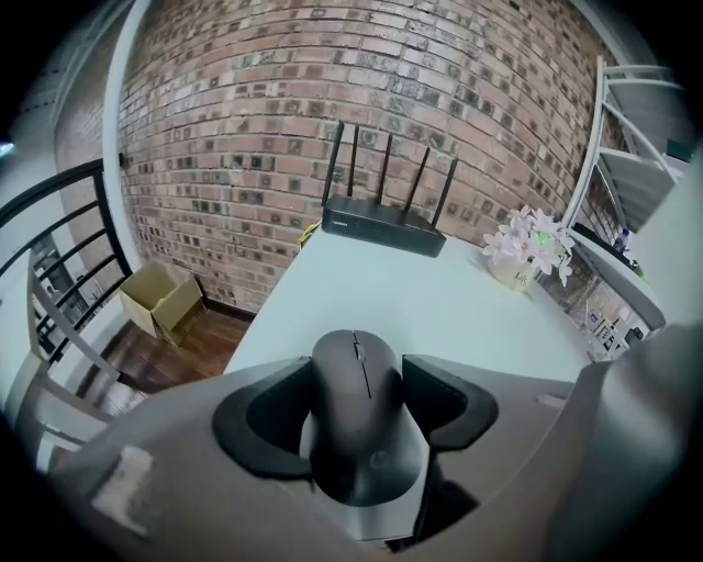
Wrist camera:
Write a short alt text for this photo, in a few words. Gripper holding a mouse over a white table
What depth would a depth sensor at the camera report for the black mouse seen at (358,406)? The estimated depth of the black mouse seen at (358,406) from the camera is 0.087 meters.
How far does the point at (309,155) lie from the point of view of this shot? The depth at the point at (309,155) is 0.435 meters.
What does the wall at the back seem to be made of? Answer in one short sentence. The wall seems to be made of bricks.
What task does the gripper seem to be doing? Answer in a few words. Gripping a computer mouse
